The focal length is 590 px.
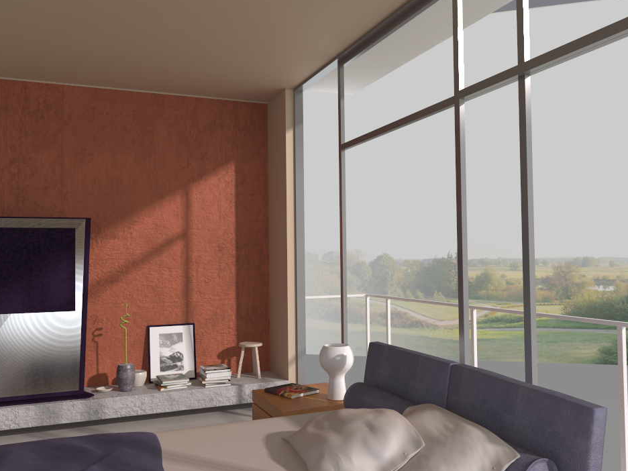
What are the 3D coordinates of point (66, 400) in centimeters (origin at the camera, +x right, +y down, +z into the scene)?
(-212, 141, 512)

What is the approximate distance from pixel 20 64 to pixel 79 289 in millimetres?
1999

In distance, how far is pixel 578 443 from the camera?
2.06 m

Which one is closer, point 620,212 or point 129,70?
point 129,70

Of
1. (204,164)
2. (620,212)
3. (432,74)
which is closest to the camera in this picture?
(204,164)

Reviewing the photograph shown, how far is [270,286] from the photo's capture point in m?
6.35

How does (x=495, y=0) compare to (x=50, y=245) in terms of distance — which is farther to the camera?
(x=50, y=245)

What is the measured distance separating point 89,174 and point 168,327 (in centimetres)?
168

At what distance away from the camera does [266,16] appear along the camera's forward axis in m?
4.17

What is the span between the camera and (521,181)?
300cm

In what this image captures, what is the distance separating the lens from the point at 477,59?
71.8ft

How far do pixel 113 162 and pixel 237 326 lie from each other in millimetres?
2065

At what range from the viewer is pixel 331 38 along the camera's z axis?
15.1 feet

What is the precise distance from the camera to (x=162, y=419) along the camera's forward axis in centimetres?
548

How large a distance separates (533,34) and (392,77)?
17.2 ft

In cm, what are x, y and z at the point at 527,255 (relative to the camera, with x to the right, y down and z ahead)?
(107, 10, 296)

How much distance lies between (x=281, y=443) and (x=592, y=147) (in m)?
20.7

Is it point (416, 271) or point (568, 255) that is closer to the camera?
point (568, 255)

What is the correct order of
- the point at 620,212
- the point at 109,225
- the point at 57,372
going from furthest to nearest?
the point at 620,212
the point at 109,225
the point at 57,372

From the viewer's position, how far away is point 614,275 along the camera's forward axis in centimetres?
2027

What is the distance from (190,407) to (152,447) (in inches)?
108

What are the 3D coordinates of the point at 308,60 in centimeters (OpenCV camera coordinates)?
(-5, -150, 510)

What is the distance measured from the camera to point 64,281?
524 centimetres
